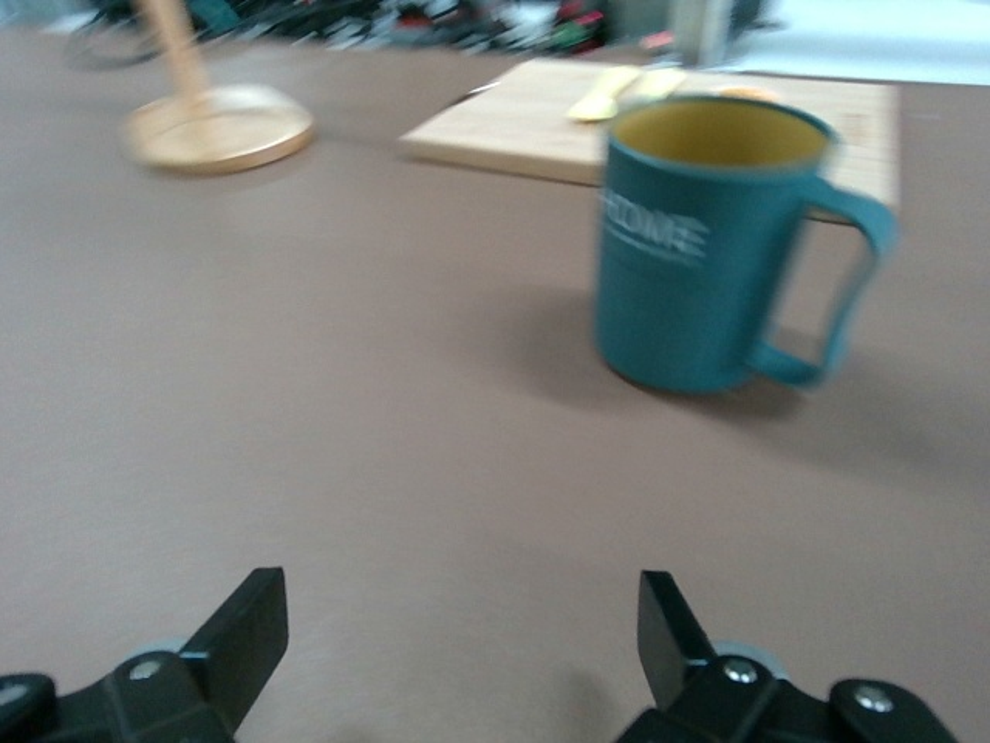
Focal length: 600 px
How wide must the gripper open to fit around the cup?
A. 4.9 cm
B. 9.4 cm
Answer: B
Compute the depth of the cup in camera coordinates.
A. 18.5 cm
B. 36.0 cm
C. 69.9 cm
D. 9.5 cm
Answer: A
